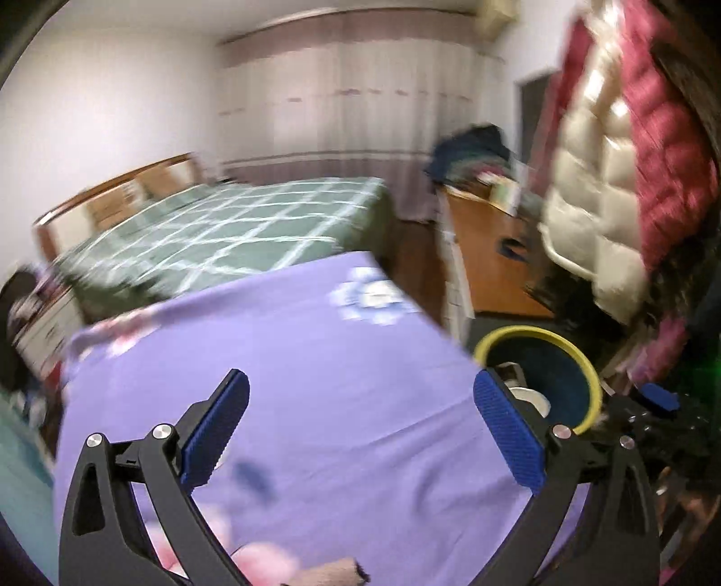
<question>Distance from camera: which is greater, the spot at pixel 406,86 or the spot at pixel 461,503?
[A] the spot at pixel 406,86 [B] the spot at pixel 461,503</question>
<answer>A</answer>
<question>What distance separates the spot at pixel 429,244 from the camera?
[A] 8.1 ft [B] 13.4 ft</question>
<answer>A</answer>
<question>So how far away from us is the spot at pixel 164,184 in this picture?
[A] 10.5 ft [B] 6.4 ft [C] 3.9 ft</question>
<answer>B</answer>
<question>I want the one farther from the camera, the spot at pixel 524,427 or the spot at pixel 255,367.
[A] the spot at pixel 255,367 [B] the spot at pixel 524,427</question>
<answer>A</answer>
